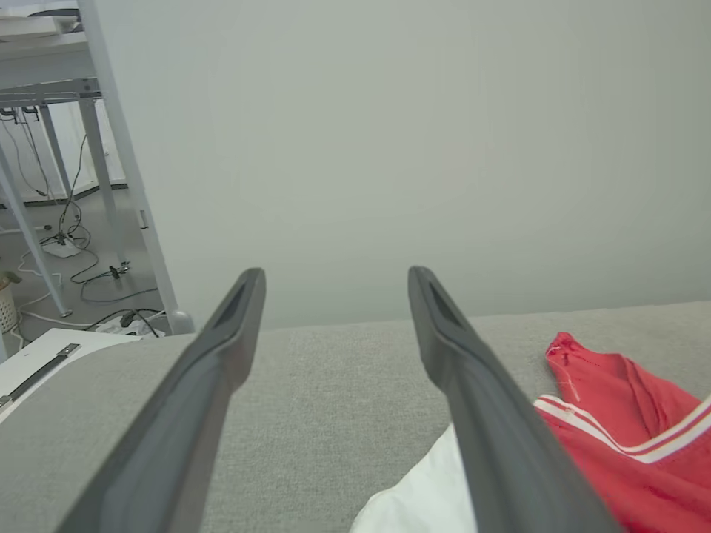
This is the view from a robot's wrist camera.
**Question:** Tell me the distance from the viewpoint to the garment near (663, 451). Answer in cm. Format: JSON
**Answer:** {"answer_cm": 26.3}

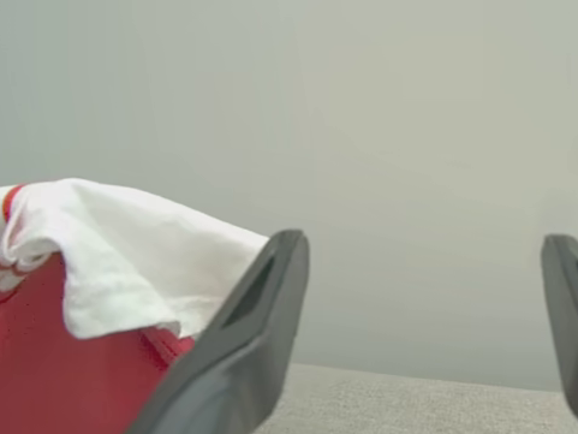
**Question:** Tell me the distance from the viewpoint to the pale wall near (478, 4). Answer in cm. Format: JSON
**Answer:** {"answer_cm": 49.2}

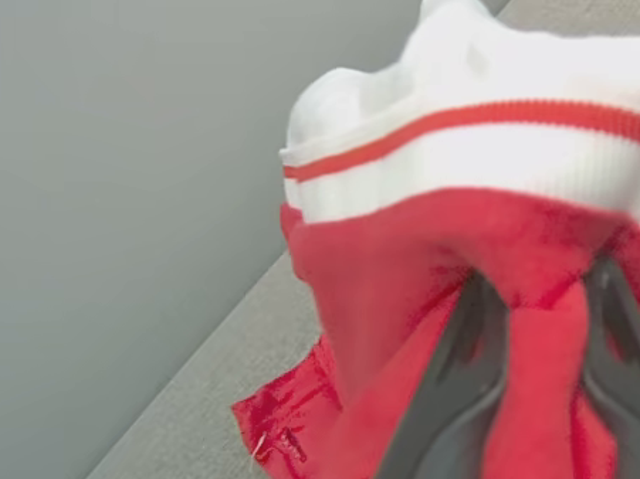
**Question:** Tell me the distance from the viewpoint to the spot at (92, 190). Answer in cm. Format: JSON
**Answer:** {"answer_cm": 49.7}

